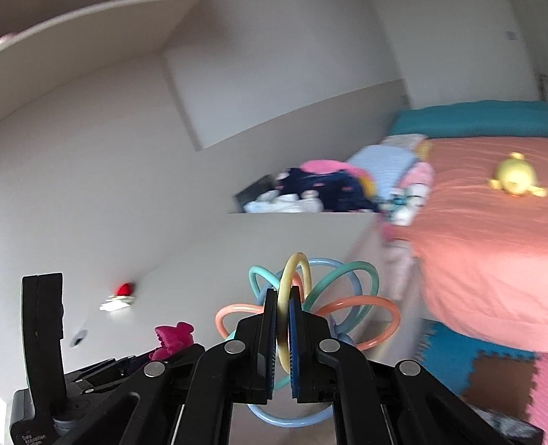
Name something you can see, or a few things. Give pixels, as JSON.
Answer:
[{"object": "foam floor mat", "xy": [535, 382]}, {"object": "bed", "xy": [514, 242]}, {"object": "ring rattle ball", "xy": [308, 306]}]

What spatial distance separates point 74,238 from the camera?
1.639 feet

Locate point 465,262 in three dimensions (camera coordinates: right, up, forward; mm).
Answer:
(578, -115, 622)

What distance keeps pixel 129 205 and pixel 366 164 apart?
34.19 inches

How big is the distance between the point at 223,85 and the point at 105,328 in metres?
0.79

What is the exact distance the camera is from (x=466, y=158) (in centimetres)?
107.1

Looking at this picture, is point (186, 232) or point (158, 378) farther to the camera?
point (186, 232)

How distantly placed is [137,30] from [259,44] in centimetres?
60.8

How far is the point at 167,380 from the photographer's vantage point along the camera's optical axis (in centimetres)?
6.2

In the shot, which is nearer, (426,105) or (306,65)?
(306,65)

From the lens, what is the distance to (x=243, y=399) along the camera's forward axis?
6.5cm

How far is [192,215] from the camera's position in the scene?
0.73 metres

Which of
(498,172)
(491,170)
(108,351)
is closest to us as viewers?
(108,351)

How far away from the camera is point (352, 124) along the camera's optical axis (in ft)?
4.35

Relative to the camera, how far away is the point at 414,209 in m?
0.84

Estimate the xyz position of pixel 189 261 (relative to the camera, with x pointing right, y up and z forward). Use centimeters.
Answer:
(-20.4, -9.3, 60.2)

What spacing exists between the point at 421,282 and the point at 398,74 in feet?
7.12

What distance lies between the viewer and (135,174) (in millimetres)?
608
